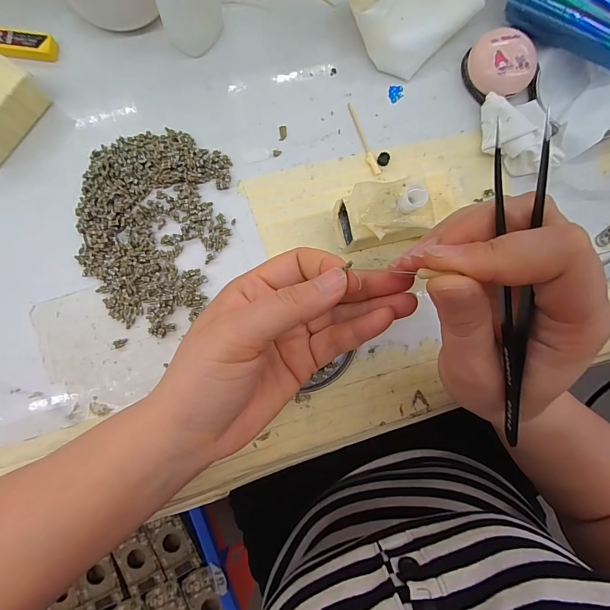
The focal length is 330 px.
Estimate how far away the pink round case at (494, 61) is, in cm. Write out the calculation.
Endpoints: (505, 26), (505, 98)
True span ≈ 5.4 cm
Span in pixels = 98 − 26 = 72 px
Depth = focal length × true span / span in pixels = 330 × 5.4 / 72 = 24.8 cm
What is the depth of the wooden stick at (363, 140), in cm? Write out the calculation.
Endpoints: (347, 105), (379, 175)
True span ≈ 5.8 cm
Span in pixels = √((379 − 347)² + (175 − 105)²) = 77 px
Depth = focal length × true span / span in pixels = 330 × 5.8 / 77 = 24.9 cm
